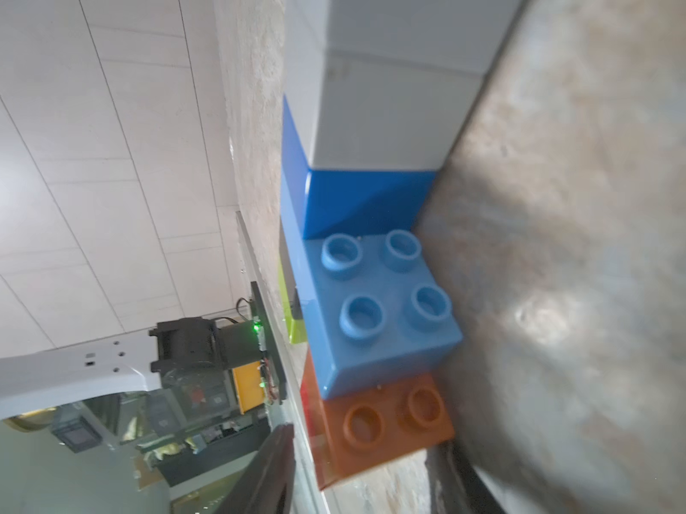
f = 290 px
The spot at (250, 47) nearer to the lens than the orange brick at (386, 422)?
No.
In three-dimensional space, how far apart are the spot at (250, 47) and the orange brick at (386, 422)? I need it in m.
Roughly 0.29 m.
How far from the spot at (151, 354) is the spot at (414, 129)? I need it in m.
Roughly 0.47 m.
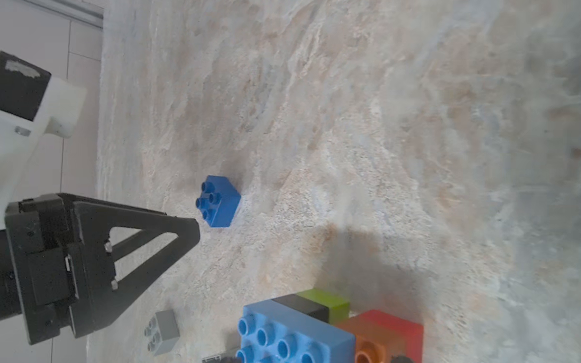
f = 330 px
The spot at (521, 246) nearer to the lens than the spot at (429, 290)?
Yes.
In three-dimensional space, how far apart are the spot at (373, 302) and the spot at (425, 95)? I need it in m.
Roughly 0.12 m.
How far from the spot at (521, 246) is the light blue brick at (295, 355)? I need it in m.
Roughly 0.11 m.
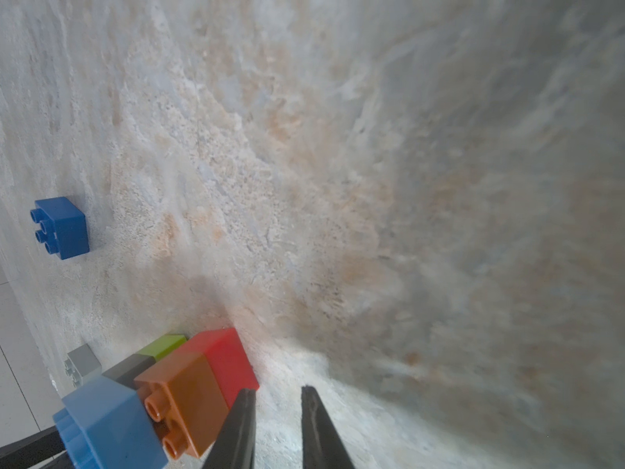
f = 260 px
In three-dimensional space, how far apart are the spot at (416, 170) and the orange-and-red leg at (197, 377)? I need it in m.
Roughly 0.11 m.
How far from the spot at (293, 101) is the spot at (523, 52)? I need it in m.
Roughly 0.05 m.
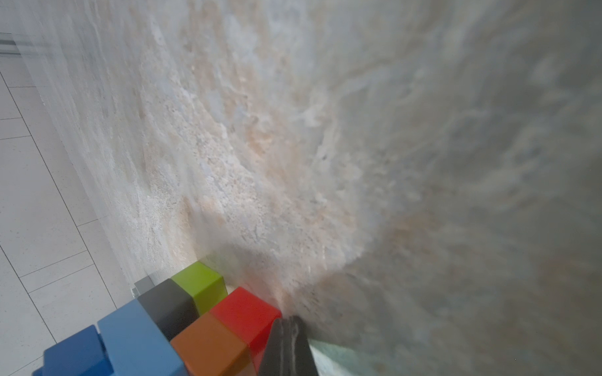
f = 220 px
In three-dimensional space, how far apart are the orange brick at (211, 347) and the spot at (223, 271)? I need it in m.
Roughly 0.05 m.
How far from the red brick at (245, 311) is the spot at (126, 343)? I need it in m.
Roughly 0.05 m.
